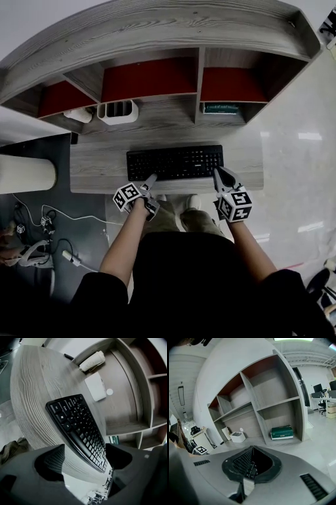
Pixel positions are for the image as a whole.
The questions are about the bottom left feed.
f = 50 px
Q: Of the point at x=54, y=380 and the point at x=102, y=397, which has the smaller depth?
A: point at x=54, y=380
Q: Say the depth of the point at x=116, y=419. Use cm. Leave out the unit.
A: 37.8
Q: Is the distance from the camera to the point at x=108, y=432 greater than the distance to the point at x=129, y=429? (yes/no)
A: Yes.
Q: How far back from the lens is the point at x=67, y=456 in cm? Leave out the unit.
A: 10.9
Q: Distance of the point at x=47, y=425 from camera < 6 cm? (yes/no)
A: No.
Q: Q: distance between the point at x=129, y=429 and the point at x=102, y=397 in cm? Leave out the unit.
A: 30.3
